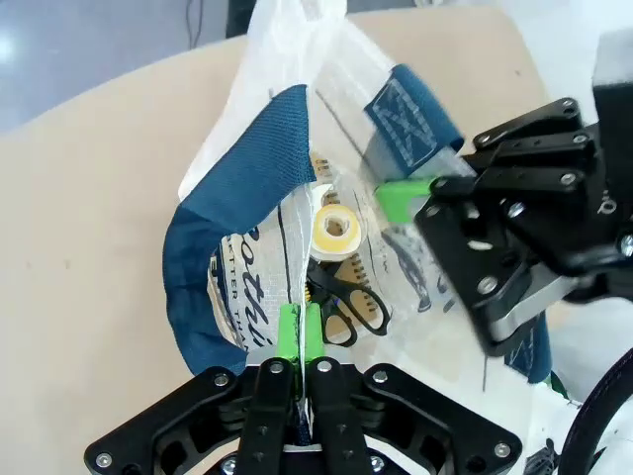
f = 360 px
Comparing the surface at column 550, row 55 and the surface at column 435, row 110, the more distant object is the surface at column 550, row 55.
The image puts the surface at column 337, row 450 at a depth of 0.074 m.
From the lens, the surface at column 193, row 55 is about 0.385 m away.
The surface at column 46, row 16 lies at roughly 1.024 m from the camera.
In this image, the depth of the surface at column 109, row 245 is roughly 0.363 m.
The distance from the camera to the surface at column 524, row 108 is 0.516 m.
